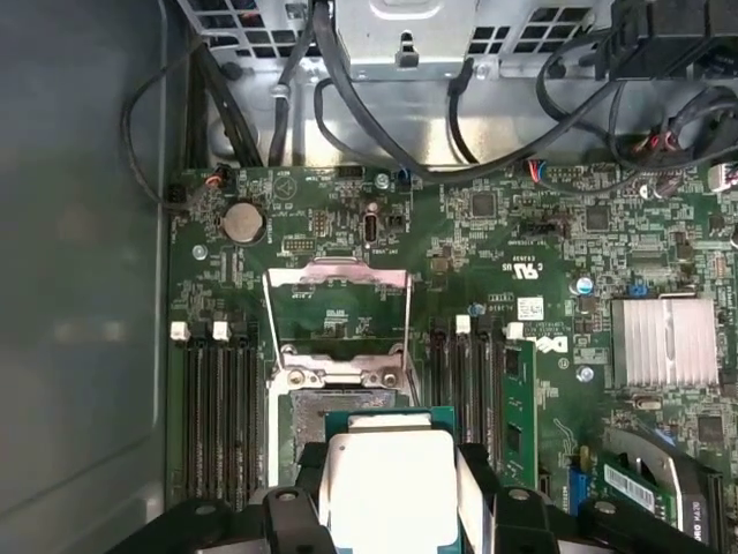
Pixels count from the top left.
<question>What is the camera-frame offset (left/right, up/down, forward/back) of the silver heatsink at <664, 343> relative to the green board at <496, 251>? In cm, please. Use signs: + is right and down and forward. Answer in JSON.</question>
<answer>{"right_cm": 7.6, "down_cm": 4.5, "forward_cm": -1.8}</answer>
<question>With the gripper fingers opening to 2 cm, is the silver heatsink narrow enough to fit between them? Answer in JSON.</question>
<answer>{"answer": false}</answer>
